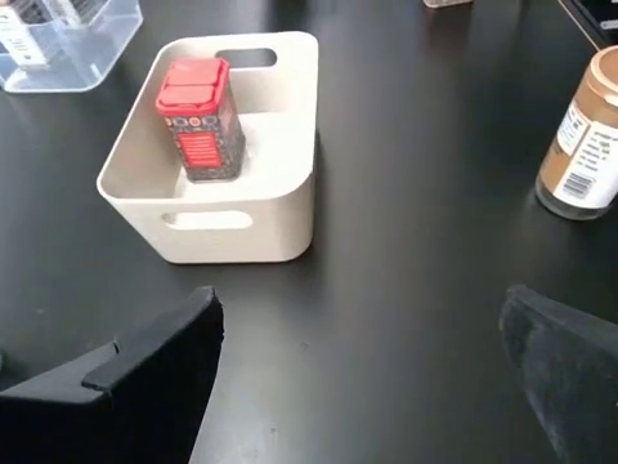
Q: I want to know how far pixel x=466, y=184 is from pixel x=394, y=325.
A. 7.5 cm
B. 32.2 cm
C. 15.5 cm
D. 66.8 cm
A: C. 15.5 cm
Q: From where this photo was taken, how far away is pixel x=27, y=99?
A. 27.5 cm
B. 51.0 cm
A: B. 51.0 cm
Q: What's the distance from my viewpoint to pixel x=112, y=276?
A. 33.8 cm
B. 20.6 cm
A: A. 33.8 cm
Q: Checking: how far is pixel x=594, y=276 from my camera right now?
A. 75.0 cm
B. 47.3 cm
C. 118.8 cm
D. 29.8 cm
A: D. 29.8 cm
